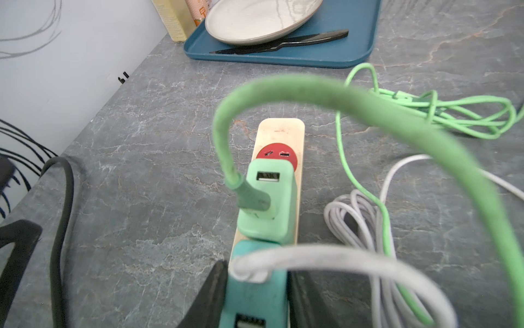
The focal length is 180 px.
Does the teal adapter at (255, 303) fail to be farther from the camera than the beige power strip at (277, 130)?
(A) yes (B) no
Answer: A
After turning the picture upside down, would the beige power strip end up nearer the bottom edge than the teal adapter?
(A) yes (B) no
Answer: A
Which side of the frame, left or right, holds the blue tray at (353, 15)?
(A) left (B) right
Answer: B
Does dragging the blue tray at (353, 15) rightward take it away from the middle of the image?
(A) yes (B) no
Answer: A
Using a heat-style depth colormap where near is light and far is dark, would the teal adapter or the beige power strip be the darker patch? Pick the teal adapter or the beige power strip.
(A) the teal adapter (B) the beige power strip
Answer: B
